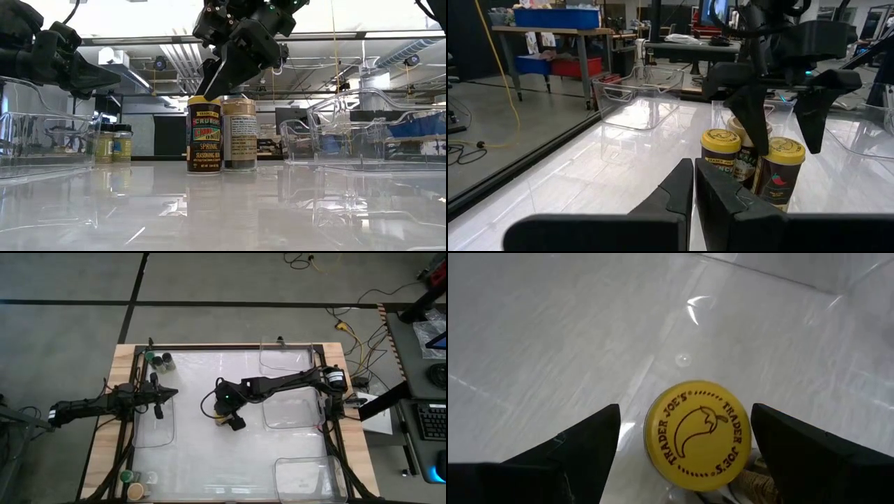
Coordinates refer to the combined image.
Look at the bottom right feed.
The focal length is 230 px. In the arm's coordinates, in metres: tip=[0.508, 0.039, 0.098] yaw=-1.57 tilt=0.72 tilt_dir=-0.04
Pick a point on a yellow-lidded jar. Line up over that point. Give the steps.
Yellow-lidded jar: at (700, 436)
Spot straight below the gripper: (692, 416)
Offset right in the image ≈ 0.002 m
Offset up in the image ≈ -0.009 m
Image right, in the arm's axes = (cos(yaw), sin(yaw)) = (cos(-1.57), sin(-1.57)) = (0.001, -1.000)
Image up, in the arm's axes = (-sin(yaw), cos(yaw)) = (1.000, 0.001)
Move = offset right × image right + offset up × image up = 0.002 × (0.001, -1.000) + (-0.009) × (1.000, 0.001) = (-0.009, -0.002) m
Goal = tip + move = (0.508, 0.039) + (-0.009, -0.002) = (0.499, 0.037) m
Length of the move = √((-0.009)² + (-0.002)²) = 0.009 m
Lined up to begin with (within 0.02 m)? 0.009 < 0.02, so yes
